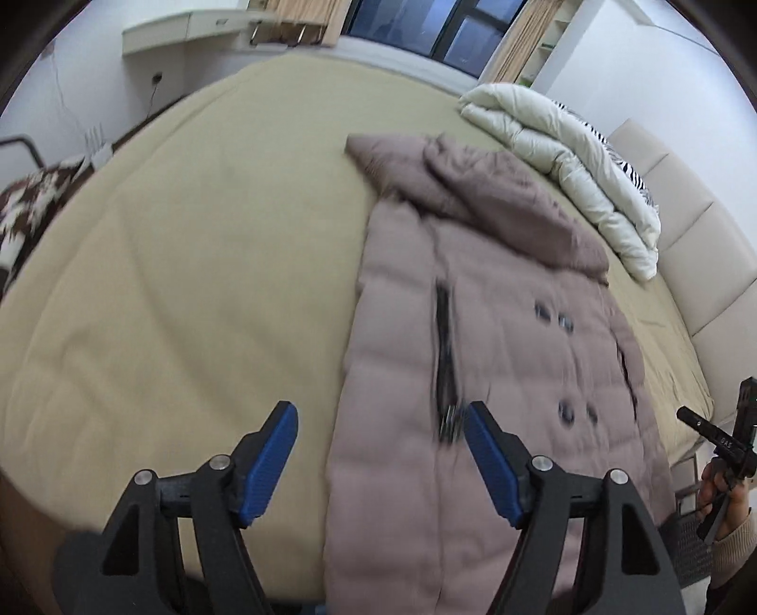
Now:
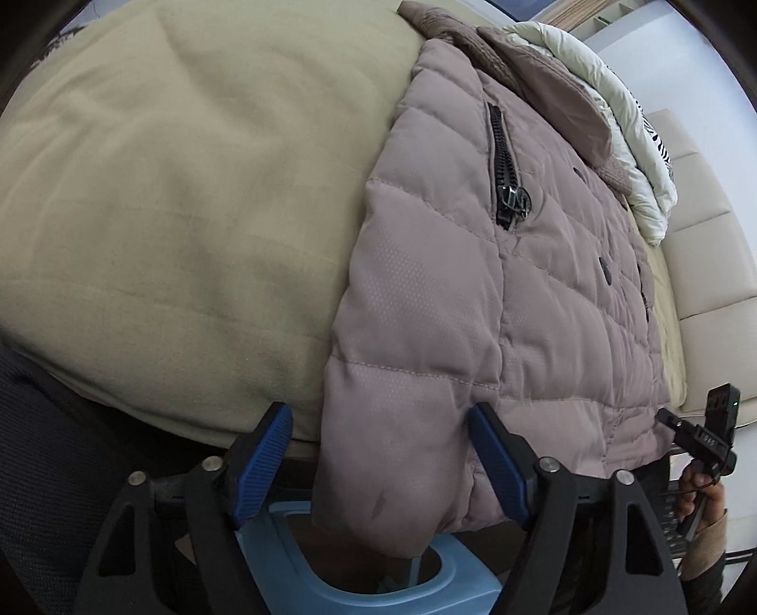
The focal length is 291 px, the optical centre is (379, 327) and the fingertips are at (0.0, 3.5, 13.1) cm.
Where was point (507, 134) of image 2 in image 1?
[453, 329]
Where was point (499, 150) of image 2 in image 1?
[442, 359]
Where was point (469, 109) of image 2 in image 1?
[413, 322]
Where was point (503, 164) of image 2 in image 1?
[445, 378]
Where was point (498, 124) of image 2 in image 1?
[444, 319]
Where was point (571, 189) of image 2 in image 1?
[526, 346]
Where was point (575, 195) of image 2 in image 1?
[531, 349]
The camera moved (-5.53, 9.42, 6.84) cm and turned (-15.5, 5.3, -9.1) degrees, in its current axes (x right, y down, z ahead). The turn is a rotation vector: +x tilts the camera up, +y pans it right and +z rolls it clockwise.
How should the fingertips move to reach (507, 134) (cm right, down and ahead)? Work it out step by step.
In image 1: (453, 329)
Lens distortion: too large to triangulate
Estimated depth ≈ 17.1 cm
Right of the camera ≈ 9.9 cm
Down from the camera ≈ -14.8 cm
From the fingertips = (right, down, depth) - fingertips = (9.9, -14.8, 17.1) - (0.0, 3.5, 13.1) = (9.9, -18.3, 4.0) cm
Would closing now pinch that exact spot? no
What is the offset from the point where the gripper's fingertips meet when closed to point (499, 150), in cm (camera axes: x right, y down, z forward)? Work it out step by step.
In image 1: (442, 359)
Lens distortion: too large to triangulate
Estimated depth ≈ 15.6 cm
Right of the camera ≈ 8.0 cm
Down from the camera ≈ -11.8 cm
From the fingertips = (right, down, depth) - fingertips = (8.0, -11.8, 15.6) - (0.0, 3.5, 13.1) = (8.0, -15.3, 2.5) cm
Would closing now pinch that exact spot? no
